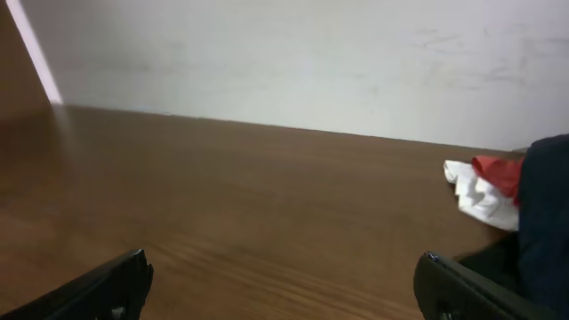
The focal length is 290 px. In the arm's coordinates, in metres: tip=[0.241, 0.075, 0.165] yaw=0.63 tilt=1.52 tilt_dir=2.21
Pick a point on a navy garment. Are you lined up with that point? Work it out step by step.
Navy garment: pixel (547, 204)
Where the gripper would land, going straight down: below the picture
Gap right in the picture ≈ 0.278 m
Gap up in the picture ≈ 0.185 m
Picture right, in the arm's axes = (cos(yaw), sin(yaw)) = (cos(0.63), sin(0.63)) = (0.808, 0.589)
Picture up, in the arm's axes = (-sin(yaw), cos(yaw)) = (-0.589, 0.808)
Move = gap right × picture right + gap up × picture up = 0.278 × (0.808, 0.589) + 0.185 × (-0.589, 0.808) = (0.116, 0.313) m
Target = tip + move = (0.241, 0.075) + (0.116, 0.313) = (0.357, 0.388) m
Length of the move = √(0.116² + 0.313²) = 0.334 m
Lined up (within 0.02 m)? 0.334 ≥ 0.02, so no
